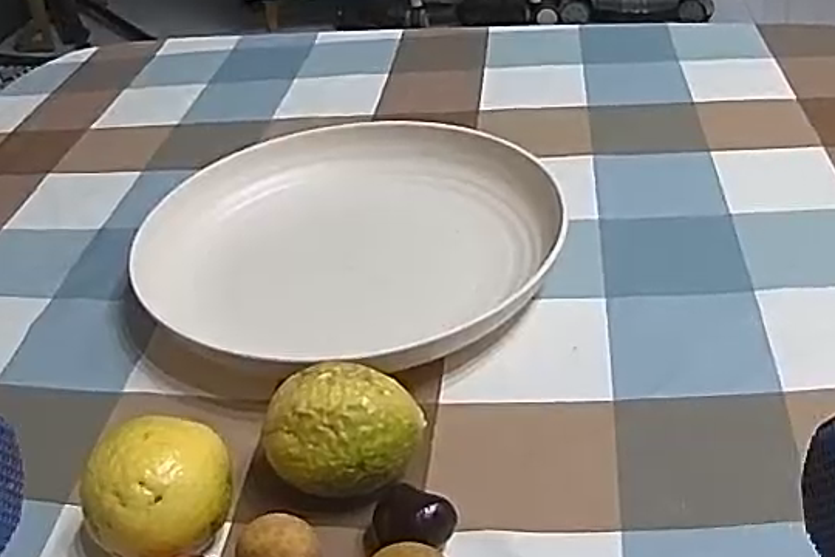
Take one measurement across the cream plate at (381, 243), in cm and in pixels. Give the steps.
True span ≈ 19.7 cm
Edge pixels: (133, 245), (560, 245)
Span in the image = 560 − 133 = 427 px
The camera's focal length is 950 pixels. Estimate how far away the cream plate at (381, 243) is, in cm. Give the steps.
Distance from the camera = focal length × true span / span in the image = 950 × 19.7 / 427 = 43.8 cm
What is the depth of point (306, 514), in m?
0.31
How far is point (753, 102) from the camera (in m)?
0.55
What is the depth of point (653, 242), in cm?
43.1
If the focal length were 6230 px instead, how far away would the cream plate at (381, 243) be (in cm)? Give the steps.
Distance from the camera = focal length × true span / span in the image = 6230 × 19.7 / 427 = 287.4 cm
